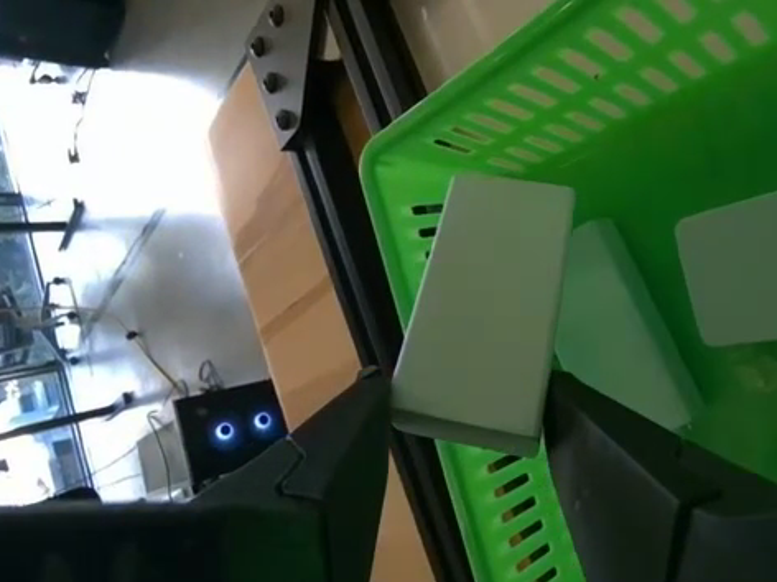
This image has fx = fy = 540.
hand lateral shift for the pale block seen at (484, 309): Right: 3mm
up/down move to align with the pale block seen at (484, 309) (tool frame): Up: 17mm
